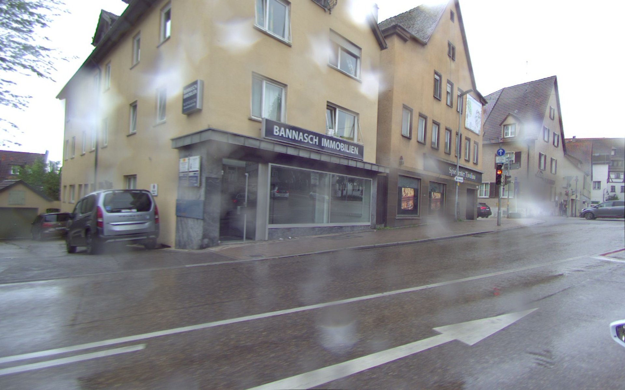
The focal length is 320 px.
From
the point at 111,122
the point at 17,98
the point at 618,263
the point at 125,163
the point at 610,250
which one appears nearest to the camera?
the point at 618,263

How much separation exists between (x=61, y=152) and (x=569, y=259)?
3103cm

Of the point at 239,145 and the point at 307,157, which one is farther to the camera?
the point at 307,157

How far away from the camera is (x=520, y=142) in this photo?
114 ft

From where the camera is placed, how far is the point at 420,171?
18.4 m

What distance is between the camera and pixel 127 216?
9.41m

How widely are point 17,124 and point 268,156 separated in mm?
9931

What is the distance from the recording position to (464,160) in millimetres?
22985

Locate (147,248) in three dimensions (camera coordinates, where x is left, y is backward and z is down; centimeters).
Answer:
(493, -943, 145)

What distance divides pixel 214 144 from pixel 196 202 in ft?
5.40

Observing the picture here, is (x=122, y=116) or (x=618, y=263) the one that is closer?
(x=618, y=263)

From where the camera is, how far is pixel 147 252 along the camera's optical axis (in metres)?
9.63

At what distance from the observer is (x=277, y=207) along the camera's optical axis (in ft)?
48.2

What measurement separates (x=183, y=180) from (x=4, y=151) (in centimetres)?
5833

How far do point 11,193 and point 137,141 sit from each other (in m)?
17.9

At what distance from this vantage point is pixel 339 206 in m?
15.9

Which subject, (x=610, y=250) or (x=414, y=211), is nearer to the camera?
(x=610, y=250)

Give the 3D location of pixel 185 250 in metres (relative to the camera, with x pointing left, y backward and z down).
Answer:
(3.35, -8.28, 1.32)

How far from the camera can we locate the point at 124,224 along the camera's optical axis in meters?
9.27

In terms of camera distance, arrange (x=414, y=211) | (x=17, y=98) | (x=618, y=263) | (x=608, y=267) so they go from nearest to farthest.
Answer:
(x=608, y=267)
(x=618, y=263)
(x=17, y=98)
(x=414, y=211)

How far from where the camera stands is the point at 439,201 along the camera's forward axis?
21.1 meters

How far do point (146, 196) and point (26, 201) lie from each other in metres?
21.1

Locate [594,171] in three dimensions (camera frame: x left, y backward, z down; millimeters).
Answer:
(-50954, -58471, -4483)
